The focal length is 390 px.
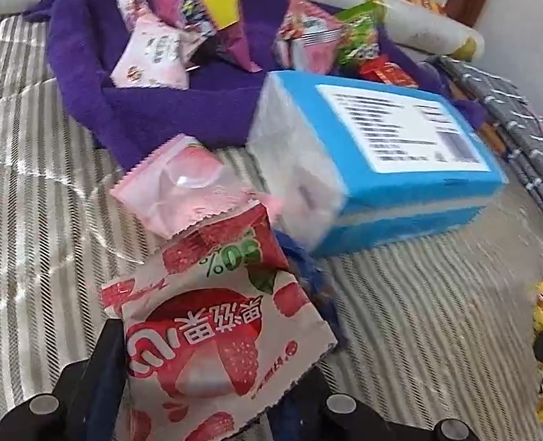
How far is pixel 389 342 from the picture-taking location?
0.190m

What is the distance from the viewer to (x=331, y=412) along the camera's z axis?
0.078 meters

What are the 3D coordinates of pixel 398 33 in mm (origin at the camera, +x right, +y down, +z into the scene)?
(192, -261, 493)

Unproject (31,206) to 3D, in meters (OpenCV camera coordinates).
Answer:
(-0.117, -0.008, 0.167)

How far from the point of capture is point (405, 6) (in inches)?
18.63

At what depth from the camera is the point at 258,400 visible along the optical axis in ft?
0.300

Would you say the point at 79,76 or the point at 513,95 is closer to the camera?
the point at 79,76

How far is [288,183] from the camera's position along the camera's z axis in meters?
0.204

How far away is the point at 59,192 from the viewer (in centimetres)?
17.8

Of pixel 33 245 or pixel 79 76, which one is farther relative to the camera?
pixel 79 76

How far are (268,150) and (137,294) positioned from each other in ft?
0.419

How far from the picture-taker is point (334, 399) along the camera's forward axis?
3.23 inches

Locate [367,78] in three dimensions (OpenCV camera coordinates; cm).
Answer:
(9.4, -13.1, 34.3)

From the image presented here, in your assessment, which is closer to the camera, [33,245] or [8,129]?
[33,245]

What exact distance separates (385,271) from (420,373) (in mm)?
63

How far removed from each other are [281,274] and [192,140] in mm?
111

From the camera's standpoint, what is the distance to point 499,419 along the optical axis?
18.4 centimetres

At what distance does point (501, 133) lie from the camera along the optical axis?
1.336 ft

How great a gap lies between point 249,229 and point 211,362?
0.138ft

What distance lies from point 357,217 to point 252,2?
0.295 metres

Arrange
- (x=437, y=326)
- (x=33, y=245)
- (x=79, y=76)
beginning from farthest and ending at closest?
(x=437, y=326), (x=79, y=76), (x=33, y=245)

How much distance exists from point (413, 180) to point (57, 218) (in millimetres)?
175

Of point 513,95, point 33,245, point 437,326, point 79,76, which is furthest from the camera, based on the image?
point 513,95
